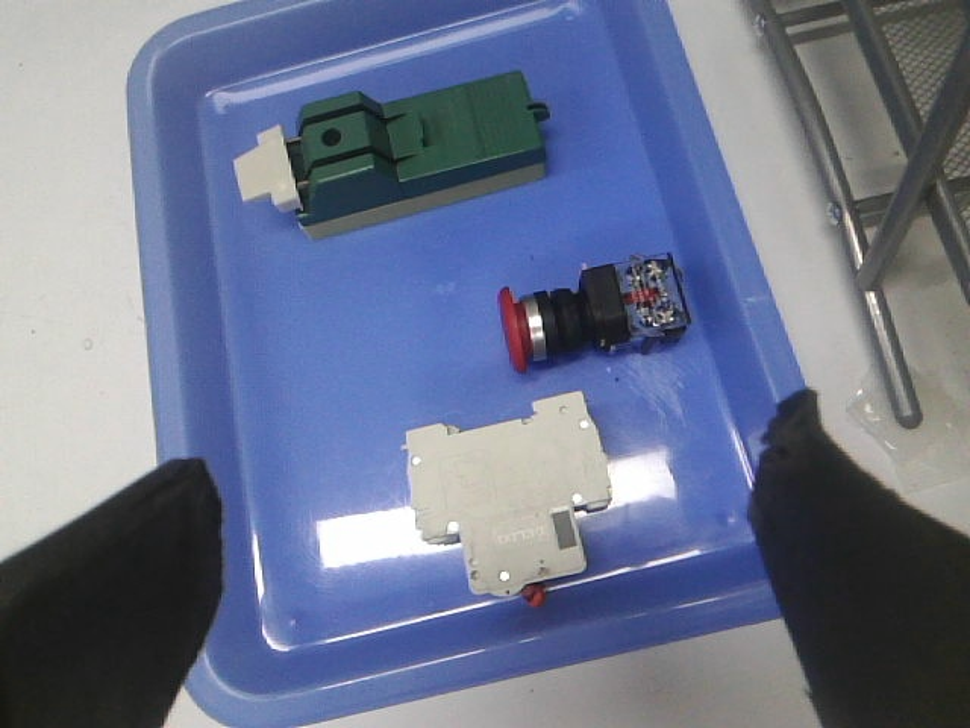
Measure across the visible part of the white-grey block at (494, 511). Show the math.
True span ≈ 7.5 cm
Endpoints: (416, 530), (610, 484)
Apparent span = sqrt((610 - 416)^2 + (530 - 484)^2) = 199 px
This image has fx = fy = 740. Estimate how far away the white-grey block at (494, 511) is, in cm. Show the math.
Depth = focal length * true span / apparent span = 740 * 7.5 / 199 = 27.9 cm
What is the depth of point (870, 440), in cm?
31.3
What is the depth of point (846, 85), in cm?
35.8
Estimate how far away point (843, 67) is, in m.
0.36
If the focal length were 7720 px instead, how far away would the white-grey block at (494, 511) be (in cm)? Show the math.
Depth = focal length * true span / apparent span = 7720 * 7.5 / 199 = 291.0 cm
